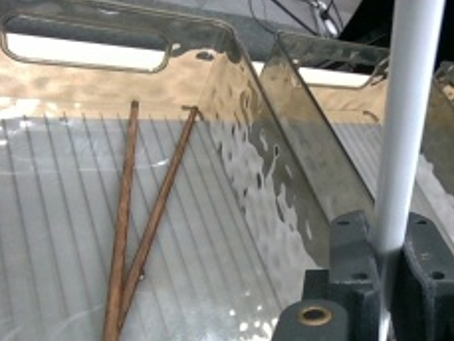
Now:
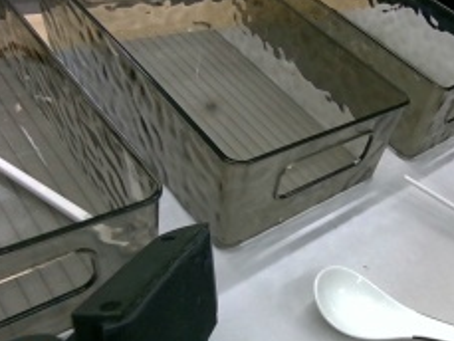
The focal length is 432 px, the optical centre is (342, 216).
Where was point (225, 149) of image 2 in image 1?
hidden
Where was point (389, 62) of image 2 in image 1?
out of view
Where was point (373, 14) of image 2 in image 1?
out of view
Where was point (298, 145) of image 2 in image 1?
out of view
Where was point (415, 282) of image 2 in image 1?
out of view
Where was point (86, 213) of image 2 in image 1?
out of view
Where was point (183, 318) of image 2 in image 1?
on the gripper
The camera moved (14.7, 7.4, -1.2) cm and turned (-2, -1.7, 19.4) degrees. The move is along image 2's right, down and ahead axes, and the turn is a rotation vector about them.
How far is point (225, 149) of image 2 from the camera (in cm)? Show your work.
Same point in image 1: hidden, so can't triangulate
Depth ≈ 32.9 cm
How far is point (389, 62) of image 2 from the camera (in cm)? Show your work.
Same point in image 1: out of view, so can't triangulate
Depth ≈ 35.3 cm
